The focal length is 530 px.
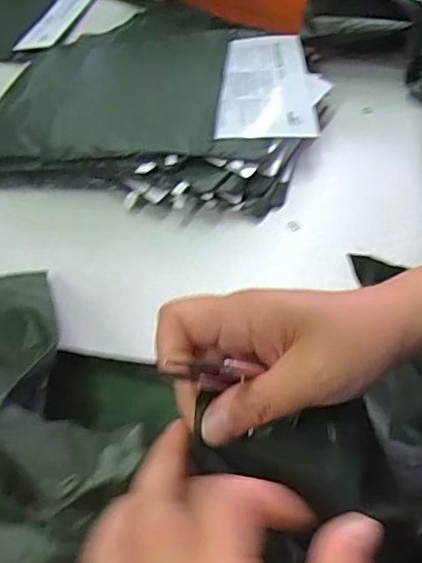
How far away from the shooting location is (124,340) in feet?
1.77

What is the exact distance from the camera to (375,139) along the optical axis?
0.71 meters

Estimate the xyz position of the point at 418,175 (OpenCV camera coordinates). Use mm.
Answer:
(261, -133, 662)

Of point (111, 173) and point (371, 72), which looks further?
point (371, 72)

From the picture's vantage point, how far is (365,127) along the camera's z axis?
2.397 ft

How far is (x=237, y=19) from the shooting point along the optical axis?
2.782ft

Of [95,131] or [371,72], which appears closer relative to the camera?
[95,131]

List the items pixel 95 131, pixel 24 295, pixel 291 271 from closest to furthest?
pixel 24 295, pixel 291 271, pixel 95 131

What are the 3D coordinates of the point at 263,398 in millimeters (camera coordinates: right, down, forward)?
(23, 50, 231)

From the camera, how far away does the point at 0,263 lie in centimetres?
61.5

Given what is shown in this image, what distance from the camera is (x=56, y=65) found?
0.80 metres

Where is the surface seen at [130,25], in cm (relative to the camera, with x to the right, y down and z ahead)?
(-13.5, -42.8, 88.1)

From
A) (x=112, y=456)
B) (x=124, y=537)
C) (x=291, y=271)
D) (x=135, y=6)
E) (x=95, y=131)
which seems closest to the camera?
(x=124, y=537)

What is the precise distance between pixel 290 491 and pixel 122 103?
23.38 inches

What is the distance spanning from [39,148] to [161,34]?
29.6 centimetres

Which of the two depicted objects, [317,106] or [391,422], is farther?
[317,106]

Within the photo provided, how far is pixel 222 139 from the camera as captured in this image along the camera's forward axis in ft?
2.09

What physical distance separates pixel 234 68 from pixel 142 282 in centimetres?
34.3

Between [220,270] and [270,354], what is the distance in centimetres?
35.6

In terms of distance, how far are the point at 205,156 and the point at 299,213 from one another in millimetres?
131

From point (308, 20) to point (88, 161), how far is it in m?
0.40

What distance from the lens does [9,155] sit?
68.6 centimetres

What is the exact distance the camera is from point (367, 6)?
74.7 centimetres
